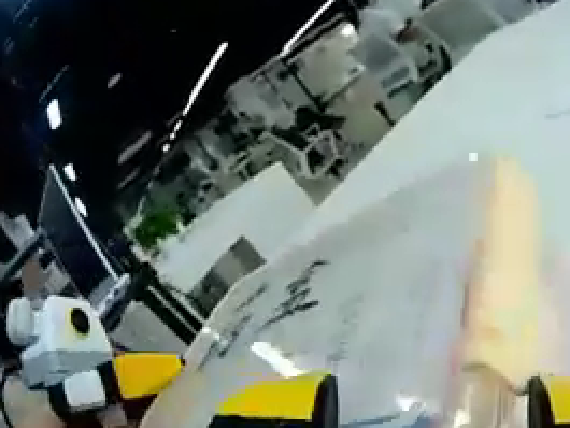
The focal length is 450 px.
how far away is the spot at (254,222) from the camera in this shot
2.148 meters
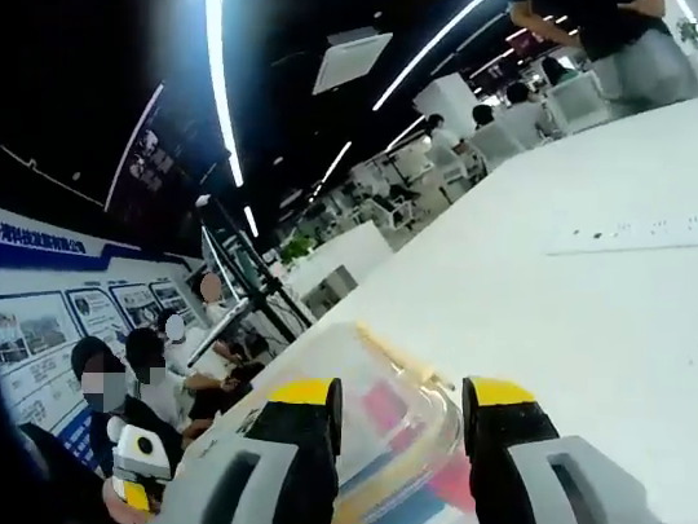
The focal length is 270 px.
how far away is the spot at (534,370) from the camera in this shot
0.156 meters
